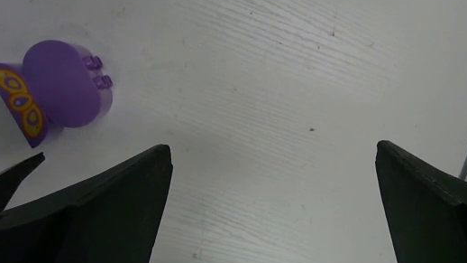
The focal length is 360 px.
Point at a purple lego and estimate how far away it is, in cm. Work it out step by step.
Position in the image: (59, 89)
Endpoints: (35, 45), (74, 127)
Span in pixels = √((74 − 35)² + (127 − 45)²) = 91 px
Real span ≈ 6.0 cm
Depth = focal length × real span / span in pixels = 360 × 6.0 / 91 = 23.7 cm
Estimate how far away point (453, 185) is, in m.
0.10
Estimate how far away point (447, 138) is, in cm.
35.0
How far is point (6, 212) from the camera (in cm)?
7.8
